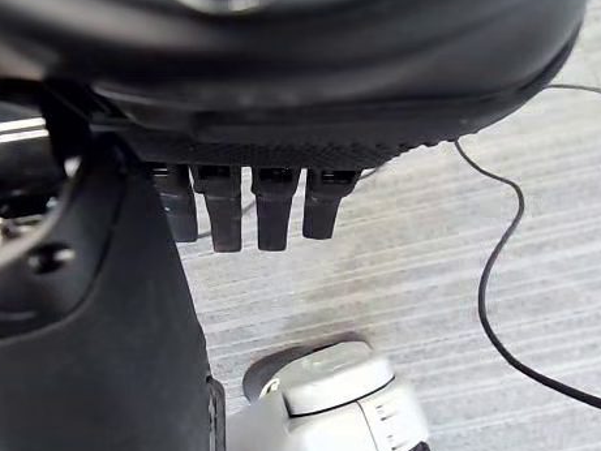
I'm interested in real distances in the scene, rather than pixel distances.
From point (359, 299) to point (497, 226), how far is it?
23.5 centimetres

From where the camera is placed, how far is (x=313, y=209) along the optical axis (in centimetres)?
16.4

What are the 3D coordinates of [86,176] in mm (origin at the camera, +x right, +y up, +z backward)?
(-32, 7, -57)

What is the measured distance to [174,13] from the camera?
46 millimetres

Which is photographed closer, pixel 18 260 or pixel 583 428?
pixel 18 260

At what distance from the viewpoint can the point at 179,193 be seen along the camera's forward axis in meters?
0.123

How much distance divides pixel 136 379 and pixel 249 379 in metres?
0.607

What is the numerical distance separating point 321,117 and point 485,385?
64.6 cm

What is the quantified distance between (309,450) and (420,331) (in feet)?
1.116

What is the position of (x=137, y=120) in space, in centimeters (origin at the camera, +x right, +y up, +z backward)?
(-2.7, 1.8, -6.4)

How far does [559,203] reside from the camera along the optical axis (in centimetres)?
61.5

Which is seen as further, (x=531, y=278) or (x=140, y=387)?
(x=531, y=278)

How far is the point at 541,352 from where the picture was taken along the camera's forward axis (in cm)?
59.9

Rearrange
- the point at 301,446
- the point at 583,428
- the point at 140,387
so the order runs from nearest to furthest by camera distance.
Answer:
1. the point at 140,387
2. the point at 301,446
3. the point at 583,428

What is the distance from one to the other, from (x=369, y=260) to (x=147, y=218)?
584 mm

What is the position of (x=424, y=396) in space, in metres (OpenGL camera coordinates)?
(0.181, -0.253, -0.609)

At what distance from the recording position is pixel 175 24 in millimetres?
47

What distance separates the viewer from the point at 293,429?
33.5 centimetres

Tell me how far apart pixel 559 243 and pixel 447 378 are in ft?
0.846

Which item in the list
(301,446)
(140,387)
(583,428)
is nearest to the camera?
(140,387)

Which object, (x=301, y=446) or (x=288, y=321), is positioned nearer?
(x=301, y=446)

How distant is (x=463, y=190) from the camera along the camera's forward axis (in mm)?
631

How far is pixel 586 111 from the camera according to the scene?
0.625m
